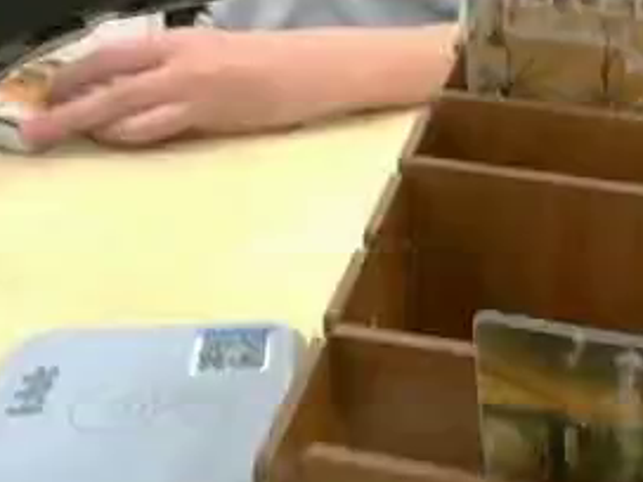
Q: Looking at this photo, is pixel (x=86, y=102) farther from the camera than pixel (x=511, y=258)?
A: Yes
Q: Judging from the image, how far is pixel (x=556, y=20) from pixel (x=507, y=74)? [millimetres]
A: 21 millimetres
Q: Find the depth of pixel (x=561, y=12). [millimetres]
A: 242 millimetres
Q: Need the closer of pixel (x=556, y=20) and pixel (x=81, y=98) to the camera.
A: Pixel (x=556, y=20)
